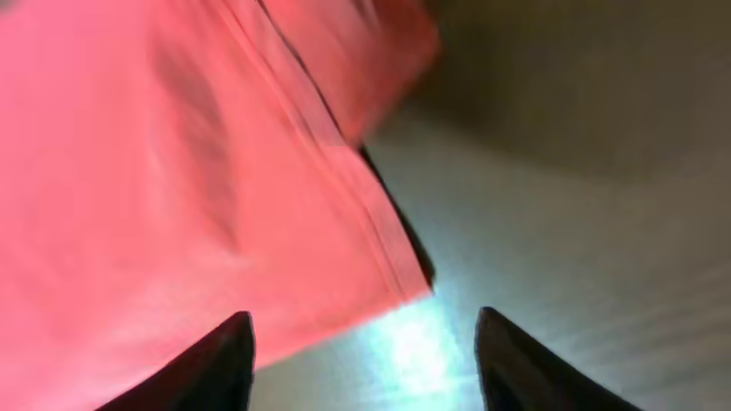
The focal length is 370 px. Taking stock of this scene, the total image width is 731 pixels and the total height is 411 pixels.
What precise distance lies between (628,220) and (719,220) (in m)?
0.029

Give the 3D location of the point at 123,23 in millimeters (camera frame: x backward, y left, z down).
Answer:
(-184, 120, -91)

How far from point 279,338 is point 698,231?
0.192 meters

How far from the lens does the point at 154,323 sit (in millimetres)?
219

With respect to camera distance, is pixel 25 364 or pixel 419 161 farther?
pixel 25 364

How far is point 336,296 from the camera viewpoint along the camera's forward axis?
0.184m

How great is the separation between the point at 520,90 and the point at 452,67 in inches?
1.11

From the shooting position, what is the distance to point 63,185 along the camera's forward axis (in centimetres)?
21.7

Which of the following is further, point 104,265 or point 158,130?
point 104,265

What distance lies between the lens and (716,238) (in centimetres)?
13.9

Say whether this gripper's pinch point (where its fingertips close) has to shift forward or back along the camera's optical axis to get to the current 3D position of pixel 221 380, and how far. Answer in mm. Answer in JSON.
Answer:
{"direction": "back", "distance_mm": 21}

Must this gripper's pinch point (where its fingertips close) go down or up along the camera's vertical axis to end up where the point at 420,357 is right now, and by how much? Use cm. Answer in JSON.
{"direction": "down", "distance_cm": 4.0}

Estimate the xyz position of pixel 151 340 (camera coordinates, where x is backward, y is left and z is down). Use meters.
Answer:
(-0.223, 0.128, 0.083)

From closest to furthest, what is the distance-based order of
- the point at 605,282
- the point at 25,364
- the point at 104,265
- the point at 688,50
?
the point at 688,50, the point at 605,282, the point at 104,265, the point at 25,364

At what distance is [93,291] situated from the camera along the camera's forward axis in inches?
8.95

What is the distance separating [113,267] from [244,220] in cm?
9.8

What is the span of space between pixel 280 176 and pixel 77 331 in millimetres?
184

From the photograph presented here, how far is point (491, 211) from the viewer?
0.518ft

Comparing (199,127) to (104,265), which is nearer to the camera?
(199,127)

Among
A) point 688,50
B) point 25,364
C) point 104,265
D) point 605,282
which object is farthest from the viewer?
point 25,364

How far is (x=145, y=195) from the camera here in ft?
0.663

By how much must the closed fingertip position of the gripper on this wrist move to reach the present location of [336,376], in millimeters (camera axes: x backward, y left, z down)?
(-99, 13, 55)

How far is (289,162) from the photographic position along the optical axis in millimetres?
177

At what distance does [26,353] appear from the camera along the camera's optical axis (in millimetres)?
255

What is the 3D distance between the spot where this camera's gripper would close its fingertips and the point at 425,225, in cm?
8.1

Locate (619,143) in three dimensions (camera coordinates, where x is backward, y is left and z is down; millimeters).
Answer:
(-141, -99, -23)

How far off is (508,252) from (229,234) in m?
0.137
